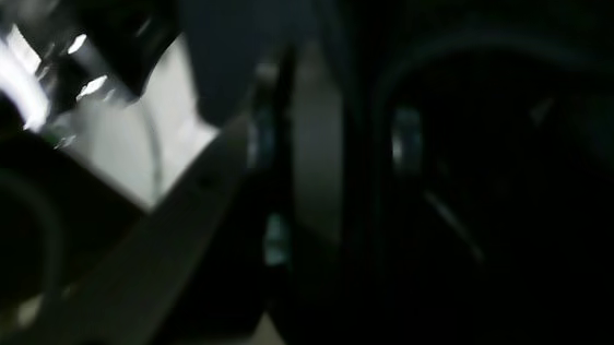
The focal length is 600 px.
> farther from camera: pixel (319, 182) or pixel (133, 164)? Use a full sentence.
Of pixel (319, 182) and pixel (133, 164), the camera is farther from pixel (133, 164).
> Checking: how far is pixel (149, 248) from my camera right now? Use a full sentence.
The distance between the lens and pixel (149, 248) is 7.5 cm.
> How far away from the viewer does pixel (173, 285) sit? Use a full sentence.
Pixel (173, 285) appears at a camera distance of 6.8 cm.
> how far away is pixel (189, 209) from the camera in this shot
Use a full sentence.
In this image, the depth of pixel (189, 209) is roughly 8.1 cm.
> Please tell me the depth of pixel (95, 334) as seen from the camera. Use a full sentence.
The distance from the camera to pixel (95, 334) is 6.2 cm.
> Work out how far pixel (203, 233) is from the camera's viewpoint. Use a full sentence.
The depth at pixel (203, 233) is 7.6 cm.
